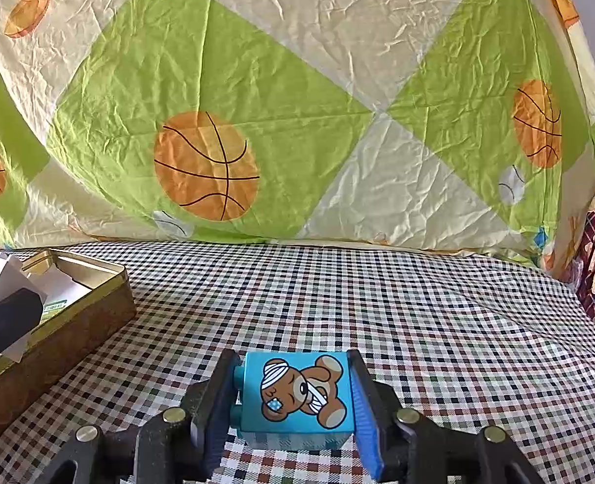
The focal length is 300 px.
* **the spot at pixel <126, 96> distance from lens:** 35 cm.
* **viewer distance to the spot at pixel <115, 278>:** 25 cm.
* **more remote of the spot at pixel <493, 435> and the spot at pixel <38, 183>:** The spot at pixel <38, 183>.
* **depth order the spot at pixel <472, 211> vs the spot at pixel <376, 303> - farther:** The spot at pixel <472, 211>.
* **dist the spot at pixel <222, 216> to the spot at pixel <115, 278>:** 20 cm.
